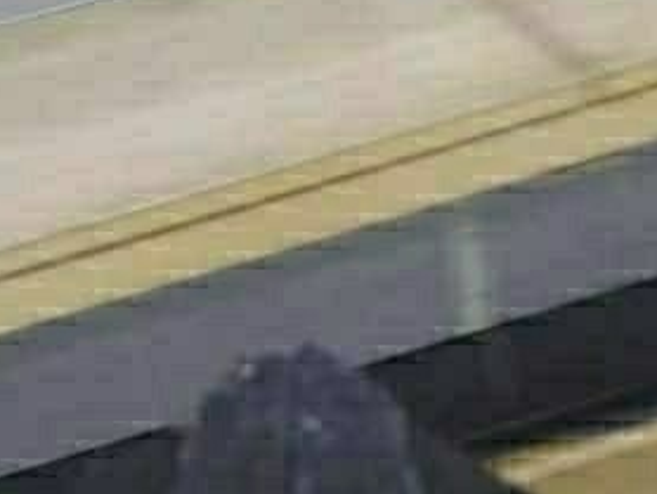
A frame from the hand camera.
point <88, 436>-point <506, 112> closer to camera	Point <506, 112>
point <36, 131> depth from viewpoint	1.5 m
nearer the camera, point <173, 348> or point <651, 41>	Point <651, 41>
nearer to lens (point <540, 325> / point <230, 147>)	Point <230, 147>
estimated 3D distance, point <173, 348> to point <230, 147>	0.5 m
straight-line distance point <540, 325> to point <36, 131>	0.8 m
